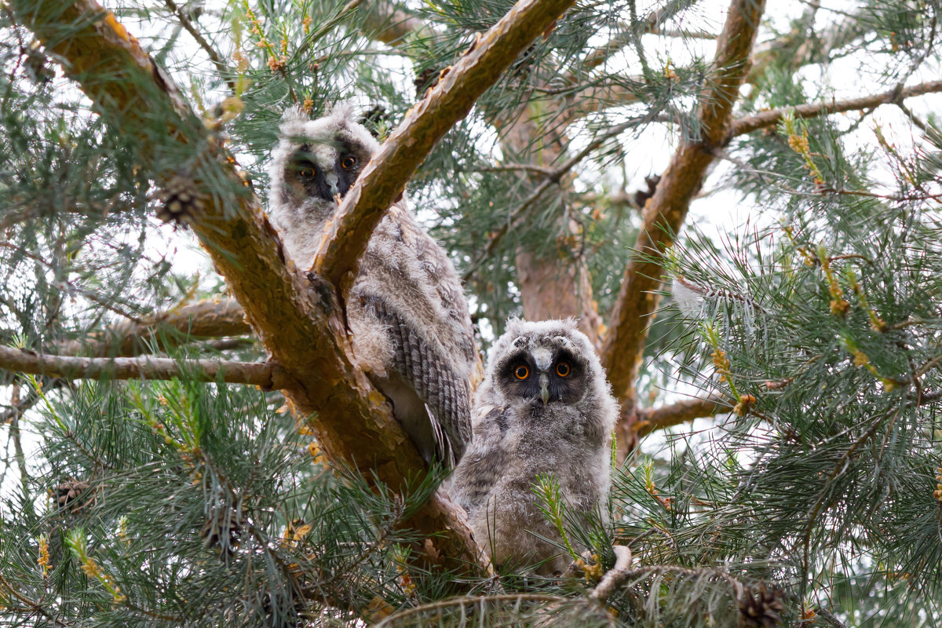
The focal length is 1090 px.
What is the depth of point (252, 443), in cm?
64.6
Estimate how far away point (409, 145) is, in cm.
69.9
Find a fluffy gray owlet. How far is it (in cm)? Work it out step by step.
Position in the image: (385, 283)
Endpoints: (292, 108), (465, 444)
Apparent size = √((465 − 292)² + (444 − 108)²) = 378 px
Real size ≈ 29.0 cm
Depth = focal length × real size / apparent size = 1090 × 29.0 / 378 = 83.6 cm
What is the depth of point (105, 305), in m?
0.574
